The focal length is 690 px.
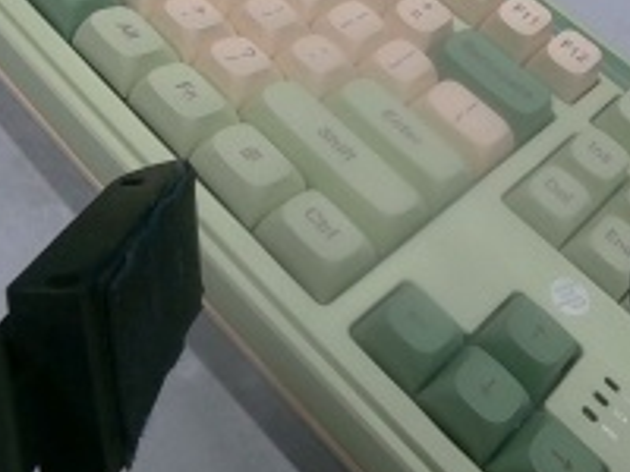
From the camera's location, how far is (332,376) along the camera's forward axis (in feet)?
0.461

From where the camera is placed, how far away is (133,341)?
0.077 metres

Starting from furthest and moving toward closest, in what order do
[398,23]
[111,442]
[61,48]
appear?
1. [398,23]
2. [61,48]
3. [111,442]

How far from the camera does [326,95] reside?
0.581ft

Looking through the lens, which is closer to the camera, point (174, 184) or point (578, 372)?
point (174, 184)

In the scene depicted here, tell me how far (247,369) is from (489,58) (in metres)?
0.108

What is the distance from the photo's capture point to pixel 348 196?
158mm

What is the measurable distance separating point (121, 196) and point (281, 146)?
3.10 inches

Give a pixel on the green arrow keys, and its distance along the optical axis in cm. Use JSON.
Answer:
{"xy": [486, 382], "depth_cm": 13.7}

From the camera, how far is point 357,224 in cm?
15.7

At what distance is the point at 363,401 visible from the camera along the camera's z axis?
13.9 cm

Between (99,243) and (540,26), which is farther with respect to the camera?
(540,26)

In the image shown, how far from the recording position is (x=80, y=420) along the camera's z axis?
72 millimetres

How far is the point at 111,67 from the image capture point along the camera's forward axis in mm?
167

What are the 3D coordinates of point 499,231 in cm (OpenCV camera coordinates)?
(4.6, -0.1, 16.6)

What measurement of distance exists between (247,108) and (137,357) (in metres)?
0.100

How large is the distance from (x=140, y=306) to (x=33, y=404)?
1.4 centimetres

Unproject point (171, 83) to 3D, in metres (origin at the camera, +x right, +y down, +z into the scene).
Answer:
(-0.034, -0.036, 0.163)
